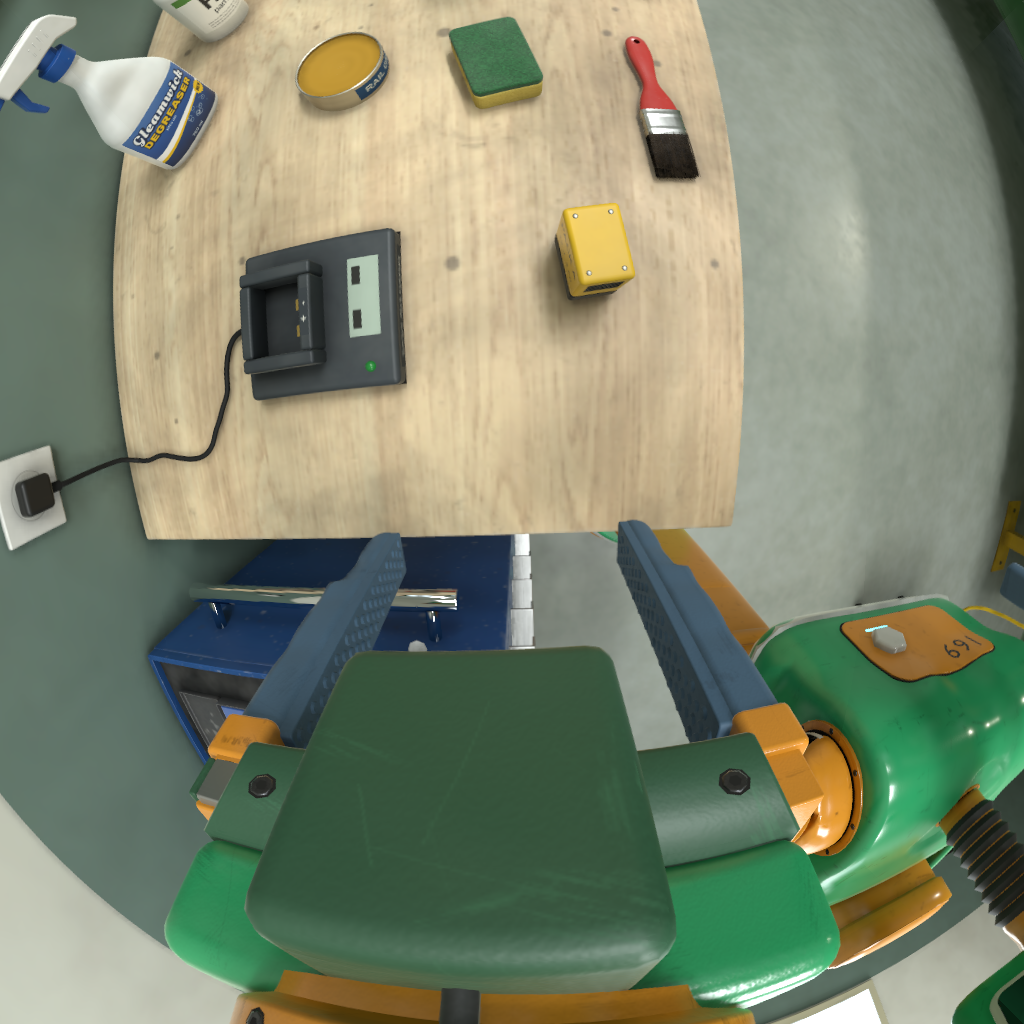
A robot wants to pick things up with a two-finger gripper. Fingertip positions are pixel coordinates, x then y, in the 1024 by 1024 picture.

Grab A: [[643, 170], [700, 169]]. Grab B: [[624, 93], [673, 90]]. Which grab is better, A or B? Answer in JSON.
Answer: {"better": "B", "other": "off_balance"}

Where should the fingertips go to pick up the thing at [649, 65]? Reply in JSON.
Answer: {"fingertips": [[624, 103], [681, 104]]}

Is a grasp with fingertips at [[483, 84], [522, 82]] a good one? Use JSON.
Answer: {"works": false, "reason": "too_narrow"}

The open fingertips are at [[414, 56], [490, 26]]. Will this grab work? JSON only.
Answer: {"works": false, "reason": "slips"}

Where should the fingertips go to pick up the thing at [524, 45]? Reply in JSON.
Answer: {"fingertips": [[451, 78], [539, 57]]}

